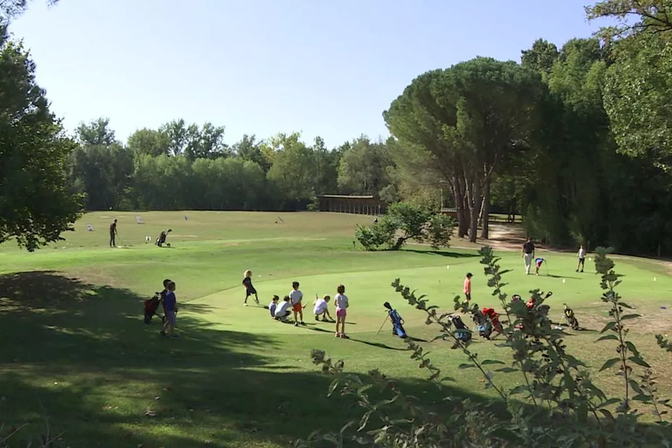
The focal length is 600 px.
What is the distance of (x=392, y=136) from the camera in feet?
212

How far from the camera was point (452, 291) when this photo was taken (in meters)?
24.8

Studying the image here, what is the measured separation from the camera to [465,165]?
186 feet

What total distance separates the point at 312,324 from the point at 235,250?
71.2 feet

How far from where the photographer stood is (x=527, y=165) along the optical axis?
2270 inches

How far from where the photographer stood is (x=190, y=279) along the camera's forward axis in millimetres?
29516

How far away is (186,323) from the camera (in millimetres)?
19156

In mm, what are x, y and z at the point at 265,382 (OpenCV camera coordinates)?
(-1148, 2589, 9898)

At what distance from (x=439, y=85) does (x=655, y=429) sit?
53.3 meters

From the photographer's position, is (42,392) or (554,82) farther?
(554,82)

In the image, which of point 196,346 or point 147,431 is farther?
point 196,346

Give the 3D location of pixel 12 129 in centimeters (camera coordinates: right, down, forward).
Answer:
(-1167, -339, 2178)

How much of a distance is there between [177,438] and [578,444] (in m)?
5.01

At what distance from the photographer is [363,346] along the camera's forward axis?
16500 mm

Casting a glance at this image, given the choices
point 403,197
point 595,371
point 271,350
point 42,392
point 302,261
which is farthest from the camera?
point 403,197

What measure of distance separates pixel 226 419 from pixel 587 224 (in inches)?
2016

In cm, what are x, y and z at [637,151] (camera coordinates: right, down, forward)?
(1243, -299, 2494)

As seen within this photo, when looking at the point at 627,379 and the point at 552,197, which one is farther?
the point at 552,197

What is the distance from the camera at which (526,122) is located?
53562 millimetres

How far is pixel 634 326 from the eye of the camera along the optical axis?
59.5 feet

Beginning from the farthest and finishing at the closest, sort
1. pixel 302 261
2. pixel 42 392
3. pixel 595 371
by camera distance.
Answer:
pixel 302 261
pixel 595 371
pixel 42 392

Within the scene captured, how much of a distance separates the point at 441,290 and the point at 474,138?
100 ft

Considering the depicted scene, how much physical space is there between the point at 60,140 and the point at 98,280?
6.92 m
